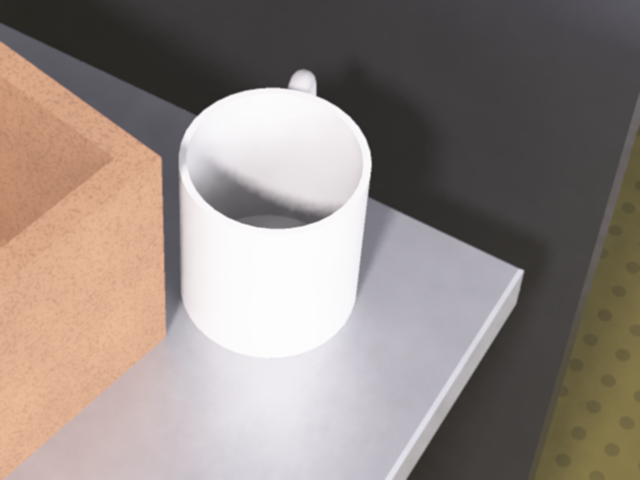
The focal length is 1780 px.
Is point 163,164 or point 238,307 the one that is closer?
point 238,307

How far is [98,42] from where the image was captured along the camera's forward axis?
1005mm

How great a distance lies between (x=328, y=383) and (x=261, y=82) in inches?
9.66

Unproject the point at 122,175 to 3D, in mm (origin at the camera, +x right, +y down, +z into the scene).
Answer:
(-74, -24, 669)

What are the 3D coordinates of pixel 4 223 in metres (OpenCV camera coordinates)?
(-0.139, -0.007, 0.782)

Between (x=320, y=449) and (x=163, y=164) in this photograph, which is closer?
(x=320, y=449)

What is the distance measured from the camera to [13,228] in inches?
30.66

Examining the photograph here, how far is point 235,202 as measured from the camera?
796mm

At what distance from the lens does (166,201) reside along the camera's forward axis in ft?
2.677

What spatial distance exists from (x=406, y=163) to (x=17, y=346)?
32.3 centimetres

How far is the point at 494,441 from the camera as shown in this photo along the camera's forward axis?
1.083 m

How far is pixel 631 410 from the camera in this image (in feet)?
6.034

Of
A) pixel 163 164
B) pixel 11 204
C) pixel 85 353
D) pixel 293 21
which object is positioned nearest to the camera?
pixel 85 353

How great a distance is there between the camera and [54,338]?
69.0cm

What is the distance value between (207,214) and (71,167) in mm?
57

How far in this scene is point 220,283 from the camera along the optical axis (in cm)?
73.4

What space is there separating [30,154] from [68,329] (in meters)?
0.077

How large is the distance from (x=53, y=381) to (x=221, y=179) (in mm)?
124

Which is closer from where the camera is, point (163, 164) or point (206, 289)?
point (206, 289)

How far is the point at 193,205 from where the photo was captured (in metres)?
0.711

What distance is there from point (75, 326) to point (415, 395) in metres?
0.153

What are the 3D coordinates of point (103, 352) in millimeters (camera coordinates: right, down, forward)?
(-89, 46, 731)

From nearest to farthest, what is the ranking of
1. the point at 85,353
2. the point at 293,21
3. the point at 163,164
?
the point at 85,353 → the point at 163,164 → the point at 293,21
